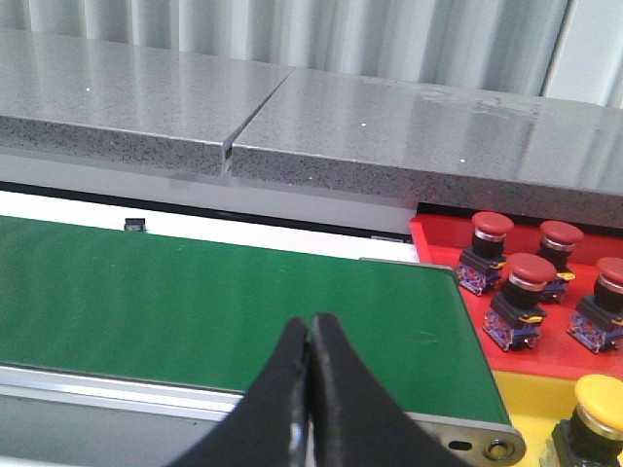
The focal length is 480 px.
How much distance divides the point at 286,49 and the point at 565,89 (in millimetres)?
616

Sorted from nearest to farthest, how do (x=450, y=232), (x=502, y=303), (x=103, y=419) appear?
(x=103, y=419), (x=502, y=303), (x=450, y=232)

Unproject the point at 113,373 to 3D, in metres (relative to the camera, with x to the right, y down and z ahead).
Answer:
(-0.102, 0.079, 0.252)

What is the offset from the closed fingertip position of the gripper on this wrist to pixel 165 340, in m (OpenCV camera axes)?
(-0.085, 0.036, 0.161)

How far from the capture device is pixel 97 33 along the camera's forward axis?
3.595 feet

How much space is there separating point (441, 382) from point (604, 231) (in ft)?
1.238

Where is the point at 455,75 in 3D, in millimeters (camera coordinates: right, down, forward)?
(326, -327, 1072)

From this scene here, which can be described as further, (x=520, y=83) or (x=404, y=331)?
(x=520, y=83)

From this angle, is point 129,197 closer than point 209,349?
No

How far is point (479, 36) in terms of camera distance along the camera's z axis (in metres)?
1.022

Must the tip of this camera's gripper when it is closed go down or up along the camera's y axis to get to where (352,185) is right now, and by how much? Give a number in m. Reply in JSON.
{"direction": "up", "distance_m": 0.073}

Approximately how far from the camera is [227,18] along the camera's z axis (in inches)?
41.87

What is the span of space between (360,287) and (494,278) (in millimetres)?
189

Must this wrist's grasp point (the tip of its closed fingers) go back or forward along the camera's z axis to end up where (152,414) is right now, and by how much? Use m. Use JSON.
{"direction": "forward", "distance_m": 0.137}

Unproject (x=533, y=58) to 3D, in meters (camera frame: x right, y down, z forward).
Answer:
(0.489, -0.355, 1.048)

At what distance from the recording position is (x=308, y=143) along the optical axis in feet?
1.819

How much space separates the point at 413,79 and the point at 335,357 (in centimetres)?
104.8

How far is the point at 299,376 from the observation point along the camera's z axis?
0.085 m

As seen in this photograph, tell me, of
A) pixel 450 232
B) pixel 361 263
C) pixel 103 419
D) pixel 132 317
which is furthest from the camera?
pixel 450 232

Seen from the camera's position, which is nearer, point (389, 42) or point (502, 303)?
point (502, 303)

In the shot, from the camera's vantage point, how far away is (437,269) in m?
0.378

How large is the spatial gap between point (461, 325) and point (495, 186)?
0.799 feet

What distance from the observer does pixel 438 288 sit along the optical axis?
0.355 metres

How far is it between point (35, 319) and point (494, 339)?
0.347m

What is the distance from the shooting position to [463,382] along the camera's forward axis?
270 millimetres

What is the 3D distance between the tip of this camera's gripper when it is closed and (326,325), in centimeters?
1.4

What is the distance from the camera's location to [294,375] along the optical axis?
85mm
